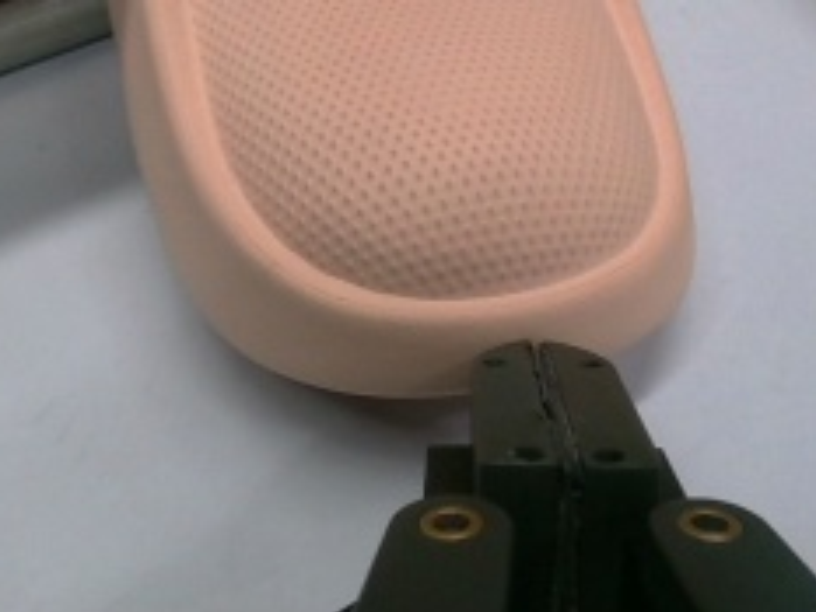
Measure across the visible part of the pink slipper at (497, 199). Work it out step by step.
Real span ≈ 7.8 cm
Edges: (152, 199), (688, 199)
Span in pixels = 688 - 152 = 536 px
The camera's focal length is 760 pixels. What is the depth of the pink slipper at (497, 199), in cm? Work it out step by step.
Depth = focal length × real span / span in pixels = 760 × 7.8 / 536 = 11.1 cm
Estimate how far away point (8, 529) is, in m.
0.110
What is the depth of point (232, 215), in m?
0.098
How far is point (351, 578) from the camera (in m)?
0.111
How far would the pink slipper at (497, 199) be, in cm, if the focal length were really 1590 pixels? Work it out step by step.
Depth = focal length × real span / span in pixels = 1590 × 7.8 / 536 = 23.1 cm
